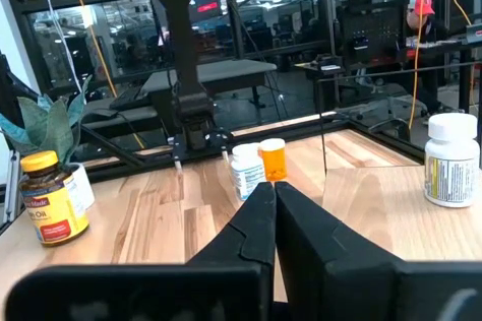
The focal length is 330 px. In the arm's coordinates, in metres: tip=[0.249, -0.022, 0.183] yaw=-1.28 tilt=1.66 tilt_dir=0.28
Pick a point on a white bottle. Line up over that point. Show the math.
White bottle: pixel (450, 147)
Where the gripper would land: below the image
Offset right in the image: about 0.189 m
Offset up in the image: about 0.224 m
Image right, in the arm's axes = (cos(yaw), sin(yaw)) = (cos(-1.28), sin(-1.28)) = (0.287, -0.958)
Image up, in the arm's axes = (-sin(yaw), cos(yaw)) = (0.958, 0.287)
Move = offset right * image right + offset up * image up = 0.189 * (0.287, -0.958) + 0.224 * (0.958, 0.287) = (0.269, -0.117) m
Target = tip + move = (0.249, -0.022) + (0.269, -0.117) = (0.518, -0.139) m
Length of the move = sqrt(0.269^2 + (-0.117)^2) = 0.293 m
Lined up already (within 0.02 m)? 0.293 >= 0.02, so no
